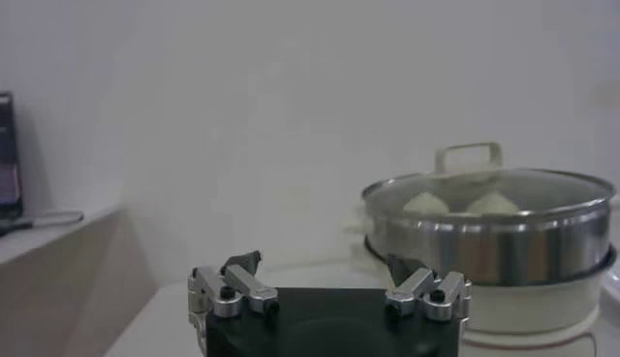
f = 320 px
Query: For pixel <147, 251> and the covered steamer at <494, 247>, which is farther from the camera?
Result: pixel <147, 251>
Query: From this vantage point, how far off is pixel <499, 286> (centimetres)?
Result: about 32.3 cm
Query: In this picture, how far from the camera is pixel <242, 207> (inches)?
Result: about 28.5 in
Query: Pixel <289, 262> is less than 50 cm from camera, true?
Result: no
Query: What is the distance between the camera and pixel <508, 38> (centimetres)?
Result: about 68.0 cm
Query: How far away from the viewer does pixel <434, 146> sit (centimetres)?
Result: about 71.8 cm
